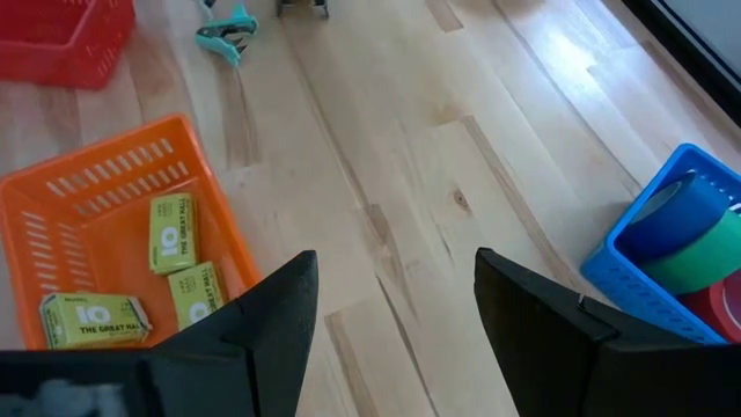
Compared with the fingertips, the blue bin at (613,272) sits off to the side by 14.6 cm right.
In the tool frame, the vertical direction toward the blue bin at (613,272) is down.
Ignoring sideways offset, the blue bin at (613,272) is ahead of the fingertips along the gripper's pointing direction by 11.3 cm.
